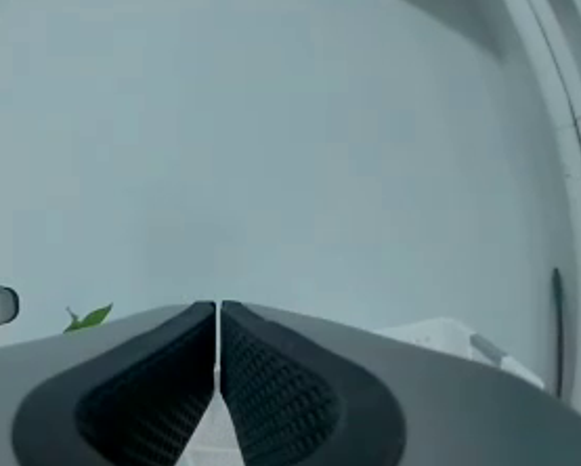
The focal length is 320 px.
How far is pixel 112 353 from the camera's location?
0.078 meters

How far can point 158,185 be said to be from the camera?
806 millimetres

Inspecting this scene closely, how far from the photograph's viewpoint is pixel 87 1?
71.9 cm

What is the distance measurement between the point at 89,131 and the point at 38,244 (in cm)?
37.2

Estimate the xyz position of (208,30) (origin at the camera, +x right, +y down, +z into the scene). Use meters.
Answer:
(-0.231, -0.606, 0.802)

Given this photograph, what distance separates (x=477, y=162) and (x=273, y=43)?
74.6 centimetres

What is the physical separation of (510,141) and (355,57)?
2.013 feet

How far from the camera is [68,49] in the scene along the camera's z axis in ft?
2.376

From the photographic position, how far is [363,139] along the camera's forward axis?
35.46 inches

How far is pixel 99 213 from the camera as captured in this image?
781 millimetres

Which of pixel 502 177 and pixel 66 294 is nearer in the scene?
pixel 66 294

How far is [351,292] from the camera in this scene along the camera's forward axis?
913 mm

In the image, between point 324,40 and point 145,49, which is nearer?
point 145,49

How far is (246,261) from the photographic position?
2.816ft

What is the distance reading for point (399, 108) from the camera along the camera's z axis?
0.917 meters

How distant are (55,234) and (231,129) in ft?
1.961

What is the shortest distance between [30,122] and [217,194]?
0.639 meters

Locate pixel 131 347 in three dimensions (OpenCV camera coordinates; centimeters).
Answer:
(-4.2, 3.4, 8.3)

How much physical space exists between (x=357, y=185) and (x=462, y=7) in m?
0.824

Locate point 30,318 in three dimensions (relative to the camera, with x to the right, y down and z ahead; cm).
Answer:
(-73.4, 30.2, 76.4)

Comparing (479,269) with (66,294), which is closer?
(66,294)
